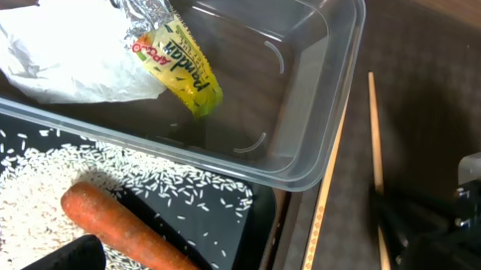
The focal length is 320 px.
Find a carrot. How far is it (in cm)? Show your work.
Position in the image: (103, 218)
Edges: (131, 258), (150, 229)
Apparent size = √((150 - 131)² + (258 - 229)²) = 35 px
Real size ≈ 2.4 cm
Distance from the camera = focal length · real size / apparent size = 320 · 2.4 / 35 = 21.9 cm
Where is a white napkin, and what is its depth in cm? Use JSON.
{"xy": [51, 42], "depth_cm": 23.2}
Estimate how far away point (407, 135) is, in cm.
30.9
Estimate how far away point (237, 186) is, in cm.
27.1
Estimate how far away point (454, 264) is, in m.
0.075
